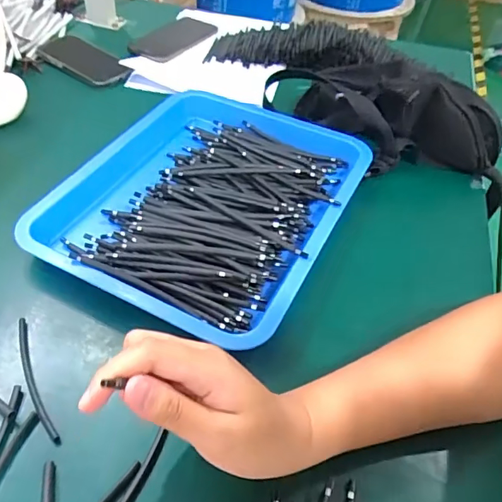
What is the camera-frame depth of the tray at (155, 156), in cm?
51.2
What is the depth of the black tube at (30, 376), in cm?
37.6
